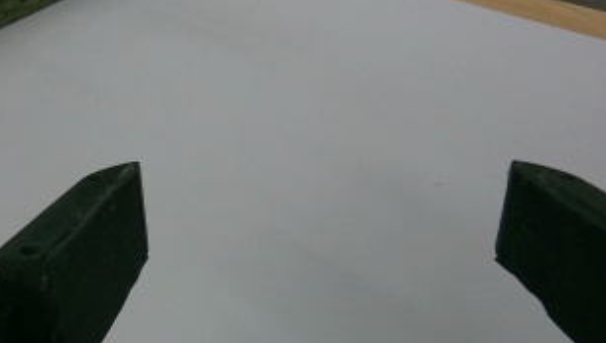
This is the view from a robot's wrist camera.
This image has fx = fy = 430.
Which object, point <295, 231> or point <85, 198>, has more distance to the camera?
It's point <295, 231>.

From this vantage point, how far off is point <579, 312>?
That's 81 mm.

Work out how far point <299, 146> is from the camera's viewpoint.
I'd say 280 mm.

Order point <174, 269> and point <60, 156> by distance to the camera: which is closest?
Point <174, 269> is the nearer one.

